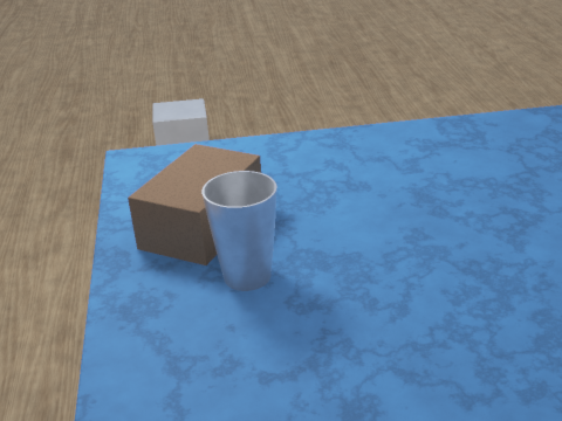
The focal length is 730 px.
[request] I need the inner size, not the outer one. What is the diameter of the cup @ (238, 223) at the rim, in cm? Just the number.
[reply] 8
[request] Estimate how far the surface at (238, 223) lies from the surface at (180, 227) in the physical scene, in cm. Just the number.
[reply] 13
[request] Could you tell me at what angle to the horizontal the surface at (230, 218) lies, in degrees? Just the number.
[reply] 85
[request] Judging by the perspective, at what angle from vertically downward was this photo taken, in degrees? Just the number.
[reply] 59
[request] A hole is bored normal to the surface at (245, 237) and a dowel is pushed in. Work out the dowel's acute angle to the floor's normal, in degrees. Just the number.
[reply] 84
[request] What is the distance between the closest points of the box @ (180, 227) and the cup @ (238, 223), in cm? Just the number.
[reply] 2
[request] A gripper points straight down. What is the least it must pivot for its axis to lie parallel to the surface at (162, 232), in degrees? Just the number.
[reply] 0
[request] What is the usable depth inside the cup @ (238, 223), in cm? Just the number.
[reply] 13
